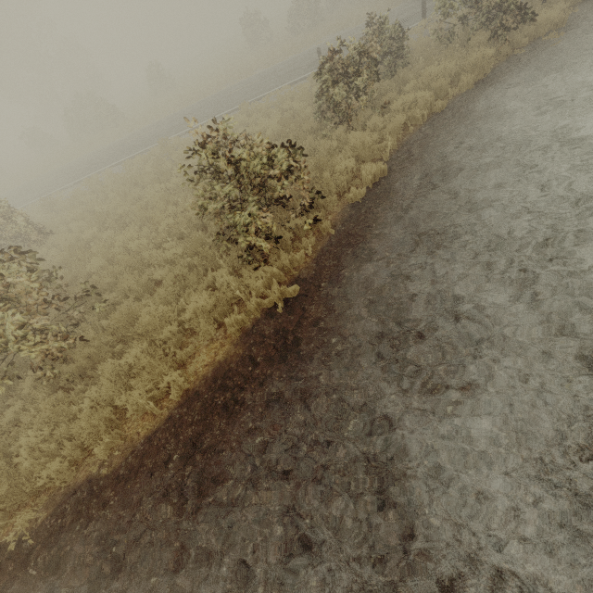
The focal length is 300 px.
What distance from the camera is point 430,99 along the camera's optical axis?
8773 mm

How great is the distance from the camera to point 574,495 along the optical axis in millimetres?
2709

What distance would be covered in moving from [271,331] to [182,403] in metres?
1.82

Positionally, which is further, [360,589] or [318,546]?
[318,546]

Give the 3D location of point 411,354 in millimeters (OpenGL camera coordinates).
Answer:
(1573, -790, -4043)

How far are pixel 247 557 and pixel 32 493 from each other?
3.64m

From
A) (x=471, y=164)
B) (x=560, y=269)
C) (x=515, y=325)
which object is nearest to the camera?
(x=515, y=325)

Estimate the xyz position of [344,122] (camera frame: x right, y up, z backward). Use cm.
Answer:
(149, 542, -926)

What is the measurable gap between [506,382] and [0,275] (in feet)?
26.5

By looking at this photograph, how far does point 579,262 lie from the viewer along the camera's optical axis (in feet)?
13.6

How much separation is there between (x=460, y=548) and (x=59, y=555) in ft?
15.7

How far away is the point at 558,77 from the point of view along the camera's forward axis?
755 centimetres

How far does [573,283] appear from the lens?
157 inches

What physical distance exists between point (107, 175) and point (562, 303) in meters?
17.8

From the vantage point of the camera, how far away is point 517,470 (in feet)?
9.66

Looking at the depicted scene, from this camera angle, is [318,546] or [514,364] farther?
[514,364]

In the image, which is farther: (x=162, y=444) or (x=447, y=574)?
(x=162, y=444)

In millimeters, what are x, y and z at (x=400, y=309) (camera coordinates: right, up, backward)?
(1605, -193, -4566)

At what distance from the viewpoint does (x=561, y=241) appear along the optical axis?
447 centimetres

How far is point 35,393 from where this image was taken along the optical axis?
5.47 metres

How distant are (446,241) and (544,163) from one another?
2714 millimetres

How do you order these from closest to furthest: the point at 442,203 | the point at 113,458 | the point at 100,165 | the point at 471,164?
1. the point at 113,458
2. the point at 442,203
3. the point at 471,164
4. the point at 100,165

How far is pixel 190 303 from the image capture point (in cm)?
577
